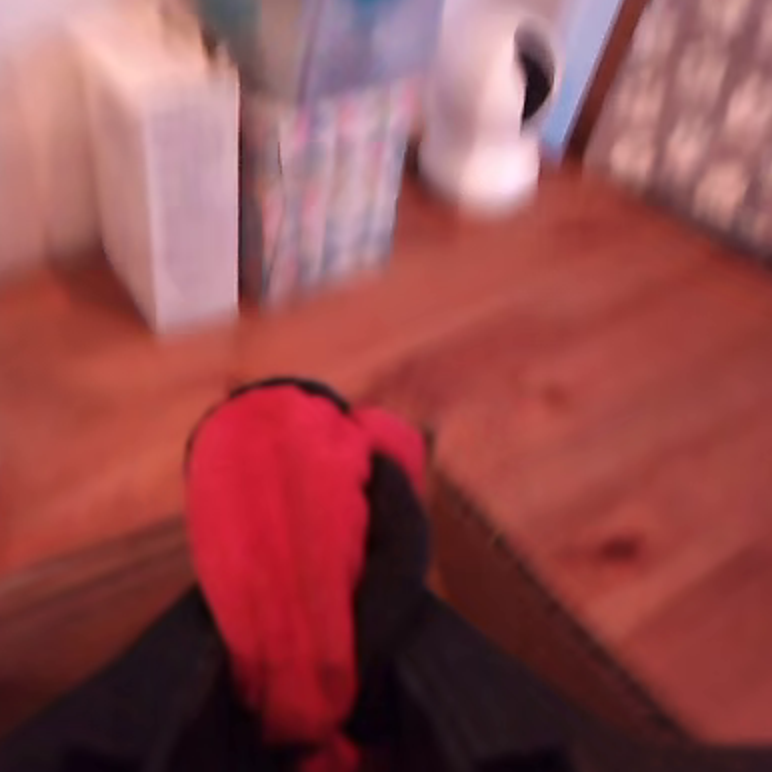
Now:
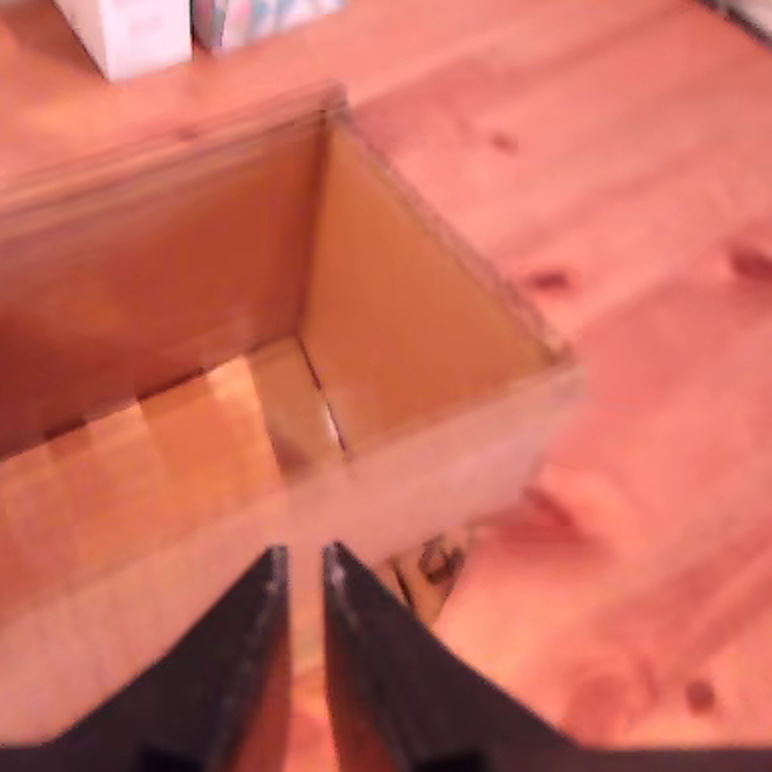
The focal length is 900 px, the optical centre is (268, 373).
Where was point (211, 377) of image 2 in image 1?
hidden
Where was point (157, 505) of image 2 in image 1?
hidden
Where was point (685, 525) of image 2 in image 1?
out of view
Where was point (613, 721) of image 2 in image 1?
out of view
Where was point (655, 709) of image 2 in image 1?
out of view
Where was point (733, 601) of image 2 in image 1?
out of view
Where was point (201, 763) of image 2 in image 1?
on the gripper
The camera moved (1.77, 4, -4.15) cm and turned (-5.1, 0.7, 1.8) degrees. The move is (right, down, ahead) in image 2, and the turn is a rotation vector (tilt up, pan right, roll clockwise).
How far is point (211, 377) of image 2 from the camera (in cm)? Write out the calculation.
Match in image 1: hidden, so can't triangulate
Estimated depth ≈ 40.1 cm
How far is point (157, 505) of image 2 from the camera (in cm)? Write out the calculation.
Match in image 1: hidden, so can't triangulate
Estimated depth ≈ 36.7 cm
